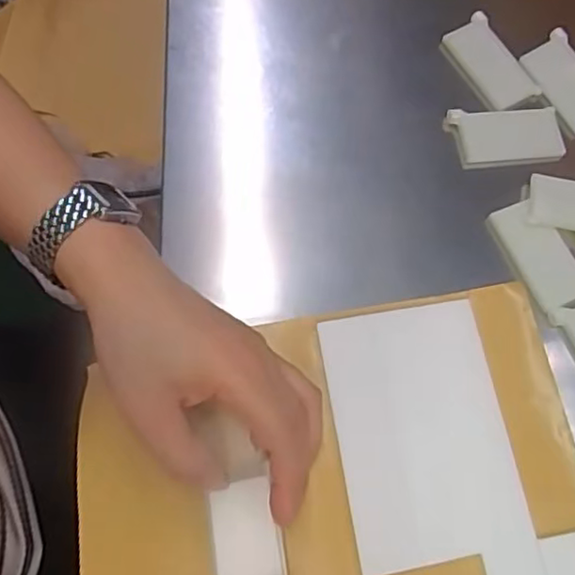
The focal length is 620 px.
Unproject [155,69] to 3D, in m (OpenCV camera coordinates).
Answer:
(-0.193, -0.322, 0.907)

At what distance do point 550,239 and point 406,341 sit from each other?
0.388 feet

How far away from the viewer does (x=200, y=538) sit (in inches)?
13.95

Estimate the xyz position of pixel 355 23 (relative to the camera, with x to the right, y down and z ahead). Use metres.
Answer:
(0.051, -0.199, 0.451)

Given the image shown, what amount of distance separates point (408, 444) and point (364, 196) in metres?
0.159

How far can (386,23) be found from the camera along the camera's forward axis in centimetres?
45.2

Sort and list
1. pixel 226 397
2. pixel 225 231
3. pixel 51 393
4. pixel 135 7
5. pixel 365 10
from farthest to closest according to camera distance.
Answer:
1. pixel 135 7
2. pixel 51 393
3. pixel 365 10
4. pixel 225 231
5. pixel 226 397

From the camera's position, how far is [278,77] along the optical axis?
434 mm

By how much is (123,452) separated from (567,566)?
0.250 m

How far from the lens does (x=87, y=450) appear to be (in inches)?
14.46

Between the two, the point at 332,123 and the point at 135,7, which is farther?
the point at 135,7

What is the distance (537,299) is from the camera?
38.5 centimetres

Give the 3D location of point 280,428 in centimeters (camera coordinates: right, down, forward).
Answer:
(-0.3, 6.6, 30.6)

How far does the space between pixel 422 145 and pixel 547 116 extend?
94 millimetres

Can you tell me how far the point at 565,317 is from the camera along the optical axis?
1.258ft

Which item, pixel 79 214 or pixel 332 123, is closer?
pixel 79 214

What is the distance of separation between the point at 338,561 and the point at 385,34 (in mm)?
351

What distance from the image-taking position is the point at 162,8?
821 mm

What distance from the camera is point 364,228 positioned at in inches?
15.96

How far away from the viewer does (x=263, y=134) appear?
422 mm

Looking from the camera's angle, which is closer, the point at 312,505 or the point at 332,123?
the point at 312,505

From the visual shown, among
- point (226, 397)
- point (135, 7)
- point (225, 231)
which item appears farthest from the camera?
point (135, 7)

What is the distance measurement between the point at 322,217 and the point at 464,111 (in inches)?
5.03
